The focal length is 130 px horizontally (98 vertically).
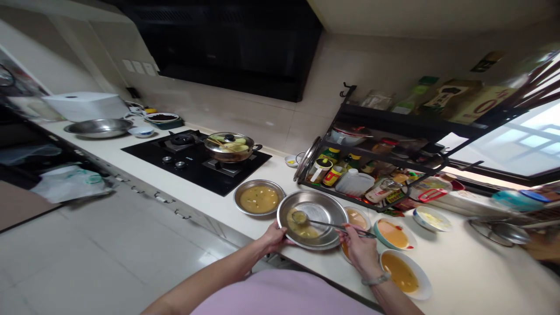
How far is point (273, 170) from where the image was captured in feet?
2.638

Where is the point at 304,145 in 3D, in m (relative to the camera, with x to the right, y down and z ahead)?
(0.188, -0.121, 0.974)

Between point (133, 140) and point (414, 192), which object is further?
point (133, 140)

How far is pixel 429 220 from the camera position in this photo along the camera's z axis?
60.5 cm

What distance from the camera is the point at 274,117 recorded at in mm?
1171

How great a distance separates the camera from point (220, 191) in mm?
627

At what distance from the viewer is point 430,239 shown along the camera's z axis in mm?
557

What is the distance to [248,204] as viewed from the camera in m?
0.555

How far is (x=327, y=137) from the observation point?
55.5cm

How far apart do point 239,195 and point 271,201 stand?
144 mm

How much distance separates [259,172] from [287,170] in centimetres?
16.9

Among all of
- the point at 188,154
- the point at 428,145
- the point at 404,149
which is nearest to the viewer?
the point at 428,145

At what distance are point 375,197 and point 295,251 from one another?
445 millimetres

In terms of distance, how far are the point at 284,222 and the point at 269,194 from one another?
0.526 feet

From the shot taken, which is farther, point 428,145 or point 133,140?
point 133,140

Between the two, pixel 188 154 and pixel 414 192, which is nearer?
pixel 414 192

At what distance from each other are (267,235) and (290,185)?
358 millimetres

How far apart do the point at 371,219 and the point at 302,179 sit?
1.223 ft

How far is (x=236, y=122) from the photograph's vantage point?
1.278m

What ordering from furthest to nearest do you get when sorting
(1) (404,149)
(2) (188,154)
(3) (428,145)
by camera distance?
1. (2) (188,154)
2. (1) (404,149)
3. (3) (428,145)

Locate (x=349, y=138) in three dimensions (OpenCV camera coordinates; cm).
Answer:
(27.1, -9.7, 51.5)

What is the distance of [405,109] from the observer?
453mm

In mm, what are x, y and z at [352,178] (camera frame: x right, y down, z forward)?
(339, 124, 615)
